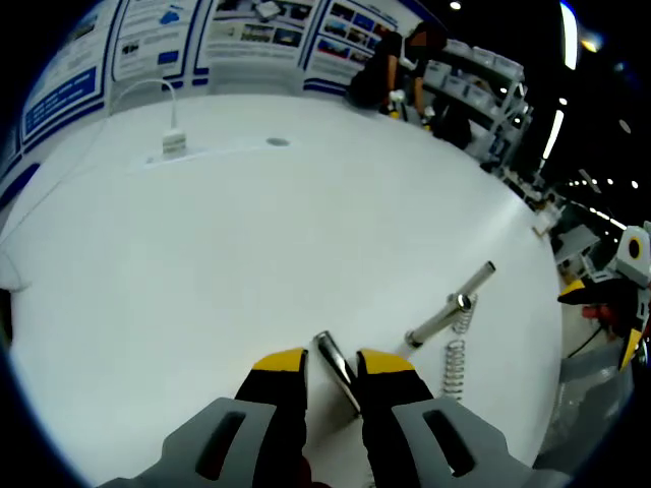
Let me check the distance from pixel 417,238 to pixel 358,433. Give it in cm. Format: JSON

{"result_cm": 21.0}

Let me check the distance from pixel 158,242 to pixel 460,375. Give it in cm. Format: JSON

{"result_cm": 27.0}

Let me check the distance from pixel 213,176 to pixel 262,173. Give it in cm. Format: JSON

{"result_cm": 6.2}

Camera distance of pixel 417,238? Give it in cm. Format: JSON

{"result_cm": 24.0}

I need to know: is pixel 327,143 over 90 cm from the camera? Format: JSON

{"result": false}

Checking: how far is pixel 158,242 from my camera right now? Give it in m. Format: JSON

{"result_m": 0.139}

